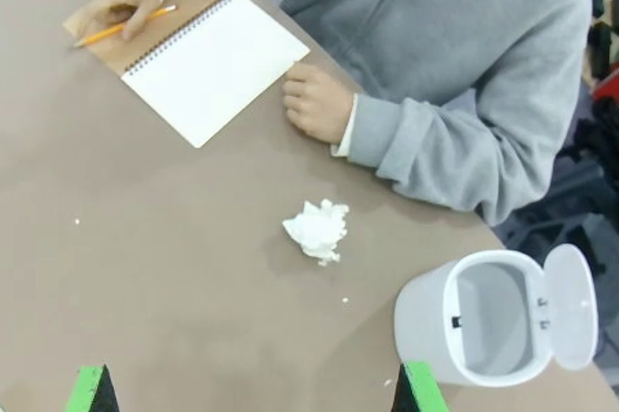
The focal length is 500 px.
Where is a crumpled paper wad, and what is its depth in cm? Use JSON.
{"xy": [318, 230], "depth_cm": 54.0}
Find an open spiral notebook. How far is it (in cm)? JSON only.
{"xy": [214, 66], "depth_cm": 60.6}
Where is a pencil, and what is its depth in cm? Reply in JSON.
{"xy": [99, 37], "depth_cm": 58.6}
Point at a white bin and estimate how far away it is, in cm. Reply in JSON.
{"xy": [477, 322], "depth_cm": 57.7}
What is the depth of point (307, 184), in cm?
59.6
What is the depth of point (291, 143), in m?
0.603
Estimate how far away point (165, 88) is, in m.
0.589
